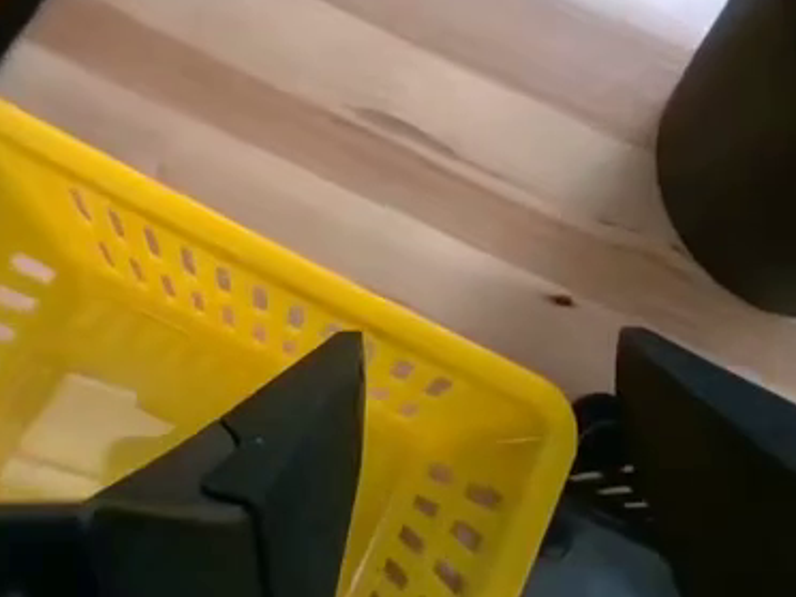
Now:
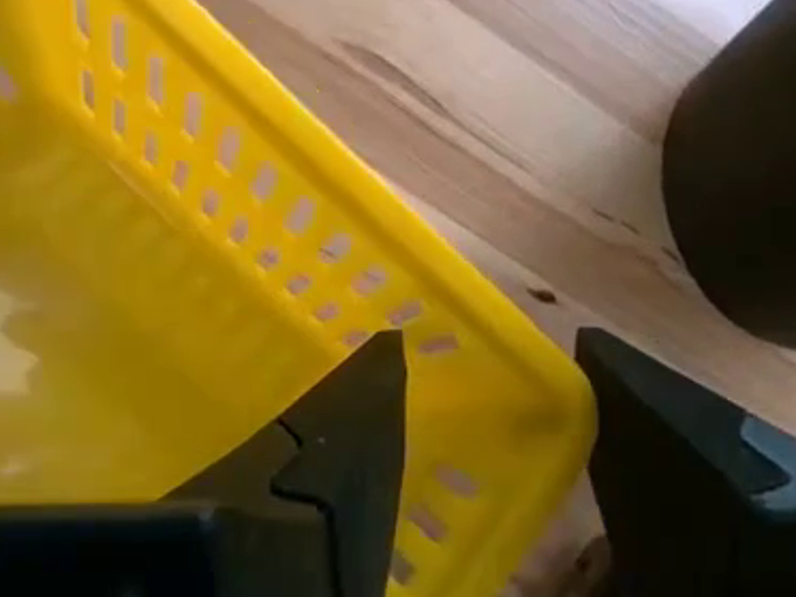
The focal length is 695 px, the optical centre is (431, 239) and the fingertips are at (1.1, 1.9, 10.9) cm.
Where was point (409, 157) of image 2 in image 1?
[429, 198]
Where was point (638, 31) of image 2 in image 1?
[617, 53]
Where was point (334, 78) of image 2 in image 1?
[355, 141]
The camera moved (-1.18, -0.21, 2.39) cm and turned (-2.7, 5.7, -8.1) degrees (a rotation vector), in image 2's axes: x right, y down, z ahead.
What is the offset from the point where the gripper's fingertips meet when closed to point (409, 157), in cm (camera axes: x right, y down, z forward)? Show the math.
Match in image 1: (429, 198)
Lens distortion: small
With the camera's turn undone = (429, 198) rotated by (2.7, -5.7, 8.1) degrees = (368, 160)
Disparity in x = 368 − 409 = -41 px
Pixels from centre = 368 − 431 = -63 px
Depth = (focal length × move right − pixels from centre × move ahead) ÷ disparity = (695 × (-1.18) − (-63) × 2.39) ÷ (-41) = (-820.1 − (-150.57)) ÷ (-41) = -669.53 ÷ (-41) = 16.3 cm
Right of the camera = (x − centre x) × depth ÷ focal length = (409 − 431) × 16.3 ÷ 695 = -0.5 cm
Down from the camera = (y − centre y) × depth ÷ focal length = (157 − 239) × 16.3 ÷ 695 = -1.9 cm
Offset = (right, down, depth) − fingertips = (-0.5, -1.9, 16.3) − (1.1, 1.9, 10.9) = (-1.6, -3.8, 5.4) cm
Between the fingers? no
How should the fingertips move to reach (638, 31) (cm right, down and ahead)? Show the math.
Match in image 1: (617, 53)
Lens distortion: small
With the camera's turn undone = (617, 53) rotated by (2.7, -5.7, 8.1) degrees = (573, 45)
Disparity in x = 573 − 638 = -65 px
Pixels from centre = 573 − 431 = 142 px
Depth = (focal length × move right − pixels from centre × move ahead) ÷ disparity = (695 × (-1.18) − 142 × 2.39) ÷ (-65) = (-820.1 − 339.38) ÷ (-65) = -1159.48 ÷ (-65) = 17.8 cm
Right of the camera = (x − centre x) × depth ÷ focal length = (638 − 431) × 17.8 ÷ 695 = 5.3 cm
Down from the camera = (y − centre y) × depth ÷ focal length = (31 − 239) × 17.8 ÷ 695 = -5.3 cm
Offset = (right, down, depth) − fingertips = (5.3, -5.3, 17.8) − (1.1, 1.9, 10.9) = (4.2, -7.2, 6.9) cm
Between the fingers? no
